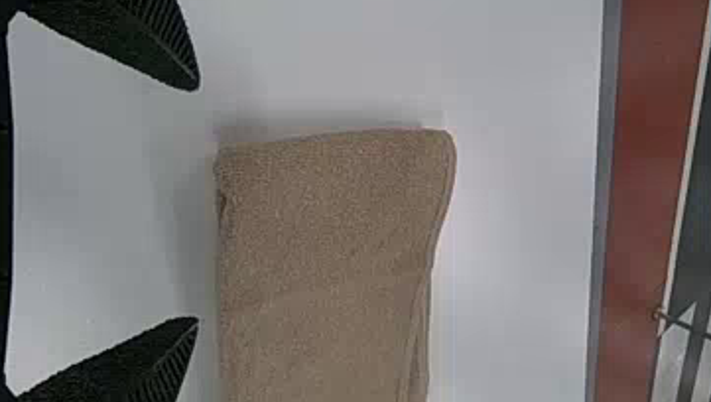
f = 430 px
* **the spot at pixel (18,257) camera distance:** 224 millimeters
* **estimated depth of the spot at pixel (42,148):** 217 millimeters
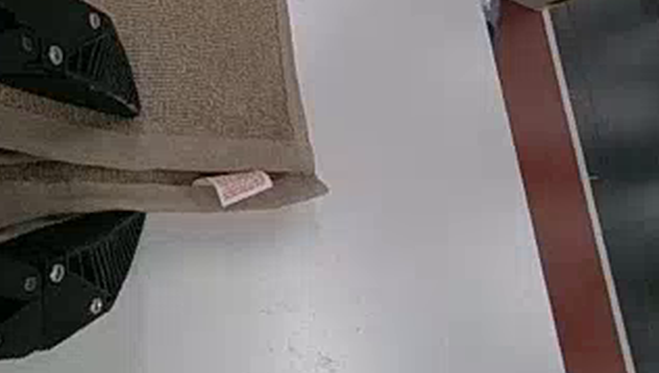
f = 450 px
* **the spot at pixel (92,288) camera distance:** 155 millimeters
* **estimated depth of the spot at pixel (88,211):** 181 millimeters
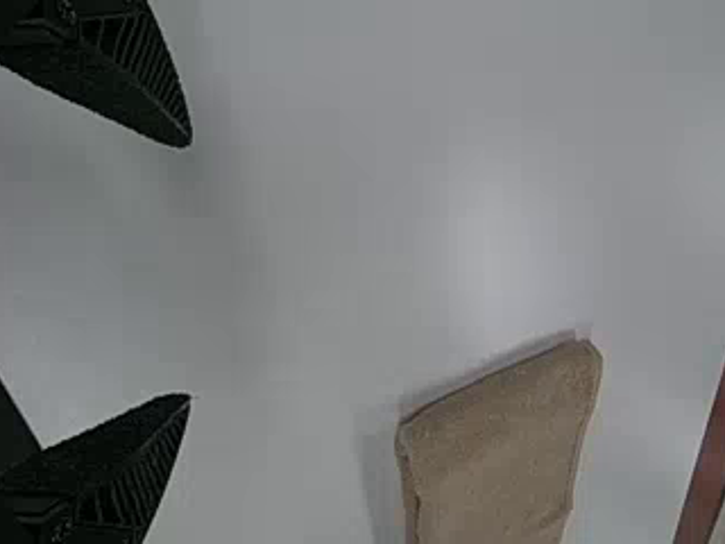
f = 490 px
* **the spot at pixel (177,257) camera distance:** 228 millimeters
* **estimated depth of the spot at pixel (685,429):** 559 millimeters
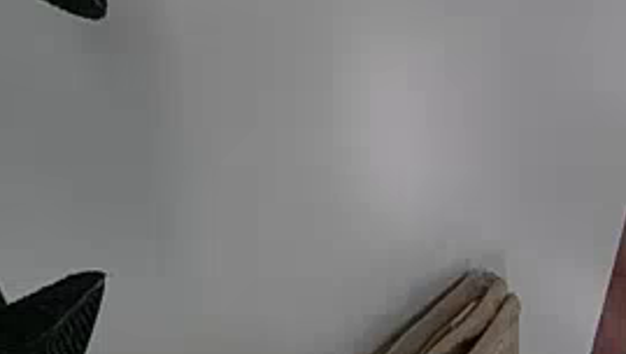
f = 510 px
* **the spot at pixel (189,317) camera distance:** 325 millimeters
* **estimated depth of the spot at pixel (610,210):** 580 millimeters
